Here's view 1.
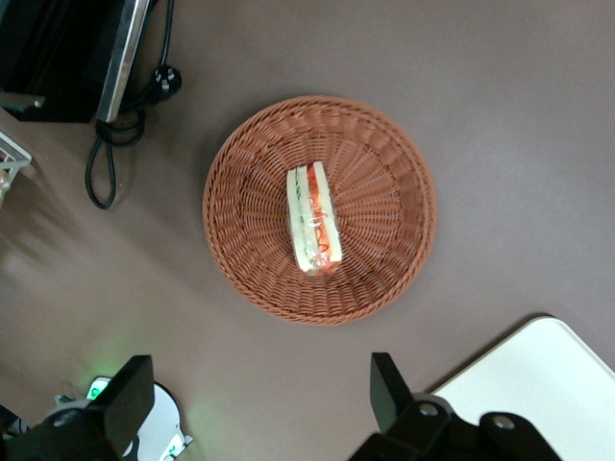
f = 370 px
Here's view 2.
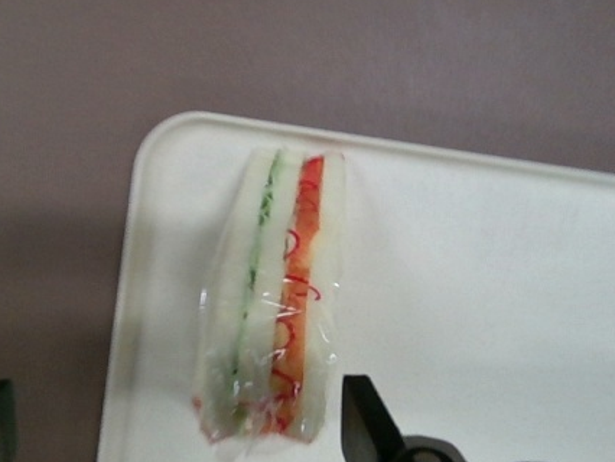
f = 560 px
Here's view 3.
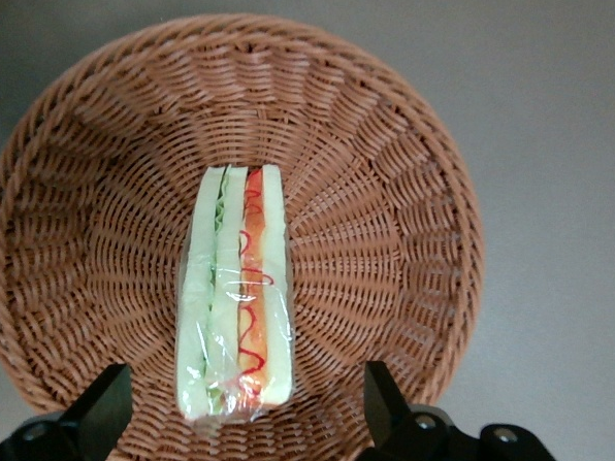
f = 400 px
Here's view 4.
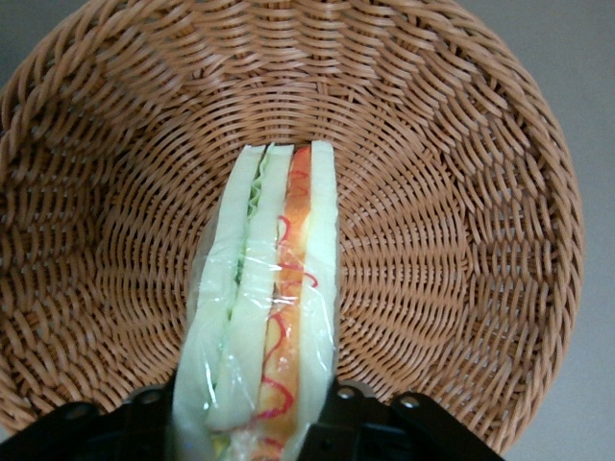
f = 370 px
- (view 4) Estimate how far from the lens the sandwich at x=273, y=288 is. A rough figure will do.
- ~123 millimeters
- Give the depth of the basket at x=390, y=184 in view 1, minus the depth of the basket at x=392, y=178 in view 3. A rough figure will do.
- 220 millimeters
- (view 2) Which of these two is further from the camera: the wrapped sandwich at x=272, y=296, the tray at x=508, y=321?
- the tray
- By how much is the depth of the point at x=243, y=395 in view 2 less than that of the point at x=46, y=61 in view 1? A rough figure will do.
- 124 millimeters
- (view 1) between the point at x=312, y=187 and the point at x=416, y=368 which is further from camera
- the point at x=416, y=368
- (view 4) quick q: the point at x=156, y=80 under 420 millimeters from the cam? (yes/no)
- yes
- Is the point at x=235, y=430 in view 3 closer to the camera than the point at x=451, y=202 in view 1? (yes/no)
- yes
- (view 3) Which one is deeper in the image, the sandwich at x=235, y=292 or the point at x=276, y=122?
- the point at x=276, y=122
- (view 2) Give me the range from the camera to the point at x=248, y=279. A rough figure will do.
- ~255 millimeters
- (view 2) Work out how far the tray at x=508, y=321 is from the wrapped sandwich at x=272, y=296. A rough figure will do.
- ~139 millimeters
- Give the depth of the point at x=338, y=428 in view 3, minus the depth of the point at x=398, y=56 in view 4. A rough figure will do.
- 86 millimeters
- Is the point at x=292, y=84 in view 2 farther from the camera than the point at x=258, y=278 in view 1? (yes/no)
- no
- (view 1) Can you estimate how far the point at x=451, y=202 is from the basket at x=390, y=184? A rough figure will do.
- ~89 millimeters
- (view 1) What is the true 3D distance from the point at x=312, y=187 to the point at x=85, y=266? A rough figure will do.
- ~391 millimeters
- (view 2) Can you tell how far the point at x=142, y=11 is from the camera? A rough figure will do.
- ~282 millimeters
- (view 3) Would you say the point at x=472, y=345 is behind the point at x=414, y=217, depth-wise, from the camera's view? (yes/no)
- yes
